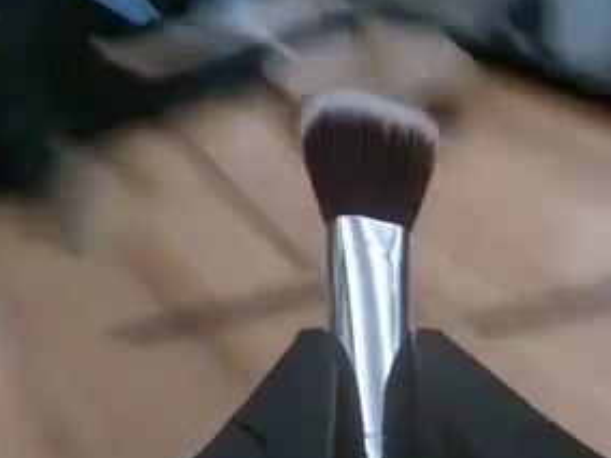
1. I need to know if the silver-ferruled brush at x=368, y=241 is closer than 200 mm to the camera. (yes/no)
yes
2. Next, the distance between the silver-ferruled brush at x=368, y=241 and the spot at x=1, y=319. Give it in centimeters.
31.8 cm
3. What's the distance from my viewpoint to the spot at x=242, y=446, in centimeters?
6.8 cm
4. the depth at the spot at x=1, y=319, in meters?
0.374 m
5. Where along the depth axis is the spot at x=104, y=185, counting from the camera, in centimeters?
48.2 cm
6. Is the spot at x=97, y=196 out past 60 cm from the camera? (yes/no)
no
